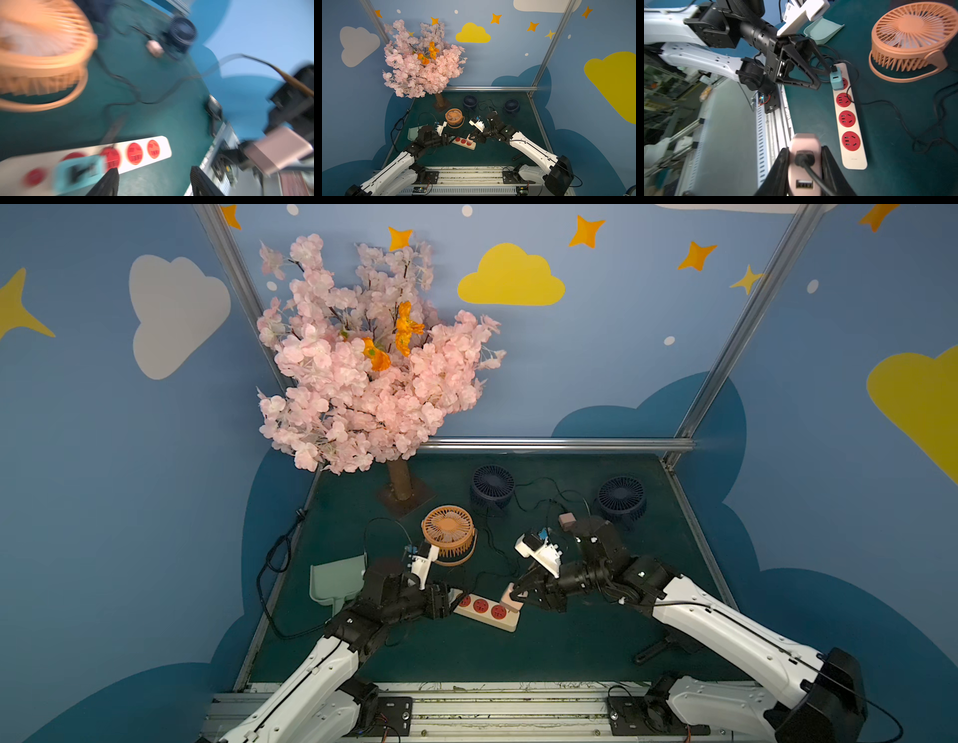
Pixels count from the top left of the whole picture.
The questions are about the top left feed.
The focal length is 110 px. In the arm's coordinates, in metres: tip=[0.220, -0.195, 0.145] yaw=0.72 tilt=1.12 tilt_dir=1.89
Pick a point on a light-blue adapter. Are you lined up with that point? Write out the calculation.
Light-blue adapter: at (78, 171)
Going straight down, the gripper lands at: (106, 168)
Gap right in the image ≈ -0.044 m
Gap up in the image ≈ -0.004 m
Image right, in the arm's axes = (cos(yaw), sin(yaw)) = (cos(0.72), sin(0.72)) = (0.752, 0.659)
Image up, in the arm's axes = (-sin(yaw), cos(yaw)) = (-0.659, 0.752)
Move = gap right × image right + gap up × image up = -0.044 × (0.752, 0.659) + (-0.004) × (-0.659, 0.752) = (-0.030, -0.032) m
Target = tip + move = (0.220, -0.195) + (-0.030, -0.032) = (0.190, -0.227) m
Distance to move = √((-0.030)² + (-0.032)²) = 0.044 m
Lined up (within 0.02 m)? 0.044 ≥ 0.02, so no
